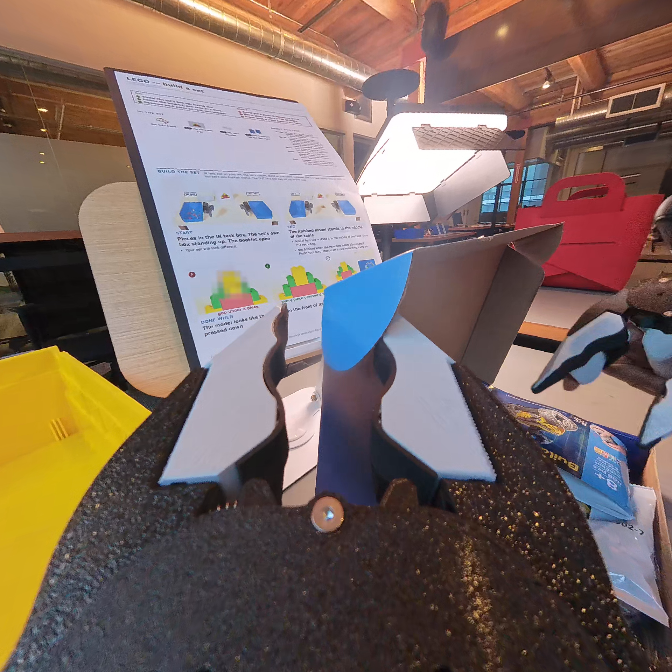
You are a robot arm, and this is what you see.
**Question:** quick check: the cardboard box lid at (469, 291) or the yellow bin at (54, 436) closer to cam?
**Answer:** the cardboard box lid

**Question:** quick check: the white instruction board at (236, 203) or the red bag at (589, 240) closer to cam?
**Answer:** the white instruction board

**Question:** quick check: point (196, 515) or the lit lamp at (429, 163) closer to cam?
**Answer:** point (196, 515)

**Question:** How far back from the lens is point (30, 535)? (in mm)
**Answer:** about 224 mm

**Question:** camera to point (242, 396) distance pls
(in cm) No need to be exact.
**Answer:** about 8 cm

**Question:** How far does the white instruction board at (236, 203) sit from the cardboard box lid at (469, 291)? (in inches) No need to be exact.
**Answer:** about 11 in

